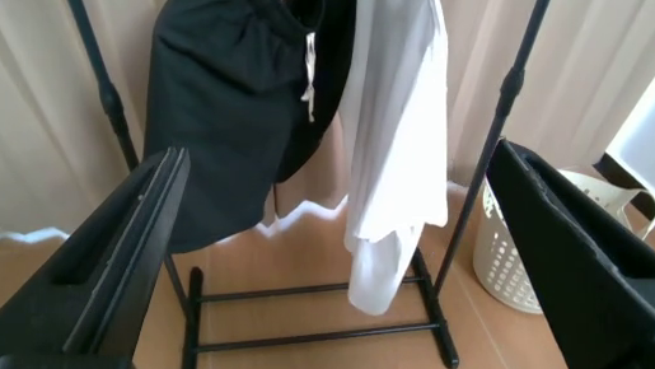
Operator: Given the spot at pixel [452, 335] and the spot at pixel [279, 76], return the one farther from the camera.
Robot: The spot at pixel [452, 335]
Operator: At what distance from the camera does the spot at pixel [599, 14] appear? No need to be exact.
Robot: 4 feet
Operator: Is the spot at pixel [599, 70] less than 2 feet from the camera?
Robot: No
